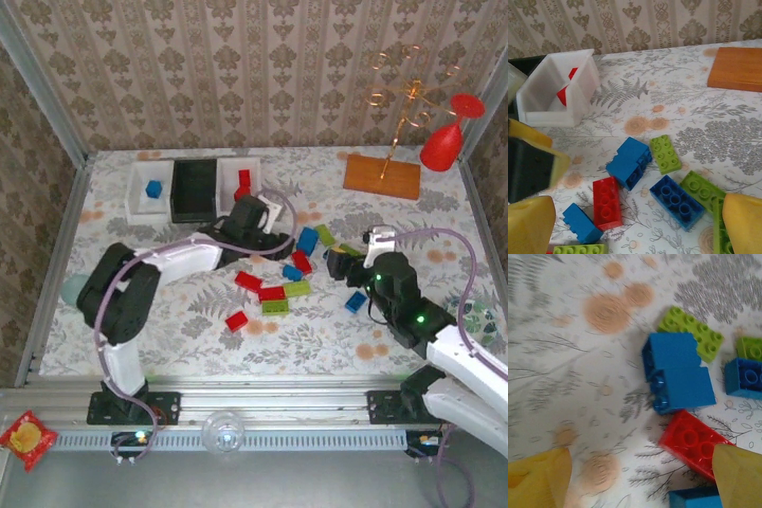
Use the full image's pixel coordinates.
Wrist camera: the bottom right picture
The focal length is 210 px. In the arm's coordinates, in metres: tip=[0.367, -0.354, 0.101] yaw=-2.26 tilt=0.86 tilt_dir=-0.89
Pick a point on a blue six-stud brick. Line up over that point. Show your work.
Blue six-stud brick: pixel (760, 378)
Where the gripper would land: (620, 460)
Error right in the picture ≈ 0.125 m
Error up in the picture ≈ 0.069 m
Picture right, in the arm's axes = (cos(yaw), sin(yaw)) = (cos(-2.26), sin(-2.26)) = (-0.636, -0.772)
Picture up, in the arm's axes = (-sin(yaw), cos(yaw)) = (0.772, -0.636)
Move = error right · picture right + error up · picture up = 0.125 · (-0.636, -0.772) + 0.069 · (0.772, -0.636) = (-0.026, -0.140) m
Goal = tip + move = (0.367, -0.354) + (-0.026, -0.140) = (0.341, -0.494) m
Distance to move = √((-0.026)² + (-0.140)²) = 0.142 m
Lined up already (within 0.02 m)? 0.142 ≥ 0.02, so no
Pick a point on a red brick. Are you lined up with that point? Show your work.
Red brick: pixel (691, 442)
Where the gripper would land: (620, 460)
Error right in the picture ≈ 0.052 m
Error up in the picture ≈ 0.012 m
Picture right, in the arm's axes = (cos(yaw), sin(yaw)) = (cos(-2.26), sin(-2.26)) = (-0.636, -0.772)
Picture up, in the arm's axes = (-sin(yaw), cos(yaw)) = (0.772, -0.636)
Move = error right · picture right + error up · picture up = 0.052 · (-0.636, -0.772) + 0.012 · (0.772, -0.636) = (-0.024, -0.048) m
Goal = tip + move = (0.367, -0.354) + (-0.024, -0.048) = (0.343, -0.402) m
Distance to move = √((-0.024)² + (-0.048)²) = 0.054 m
Lined up (within 0.02 m)? 0.054 ≥ 0.02, so no
